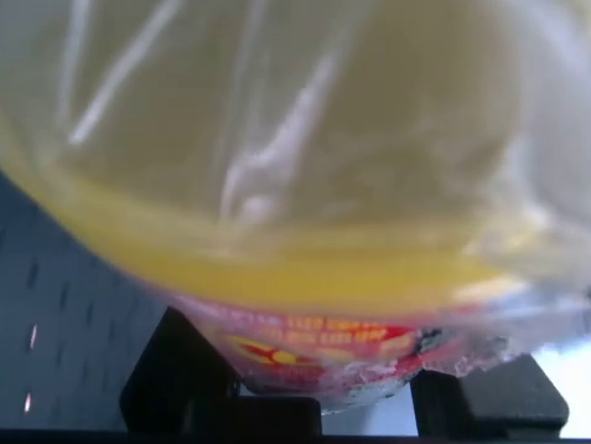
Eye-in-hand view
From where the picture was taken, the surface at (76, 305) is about 8.2 in away.
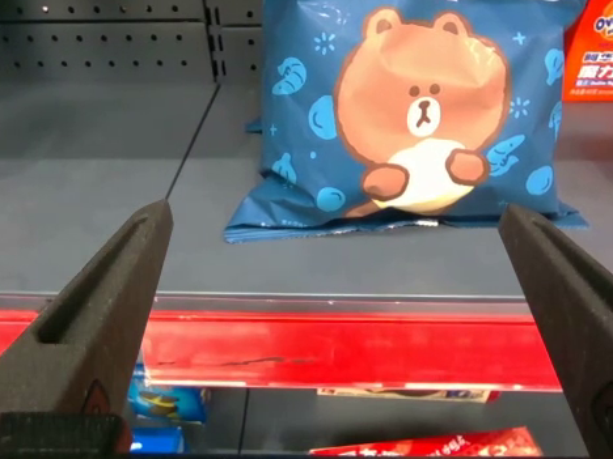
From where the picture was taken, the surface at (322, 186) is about 8.7 in away.
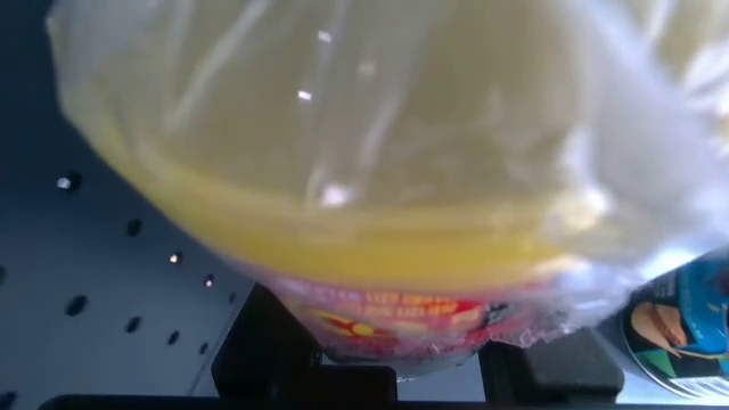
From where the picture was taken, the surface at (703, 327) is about 6.7 in away.
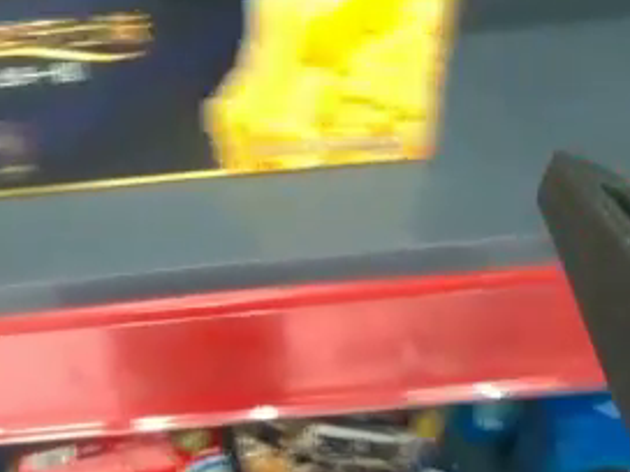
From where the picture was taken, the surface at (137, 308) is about 8.4 in away.
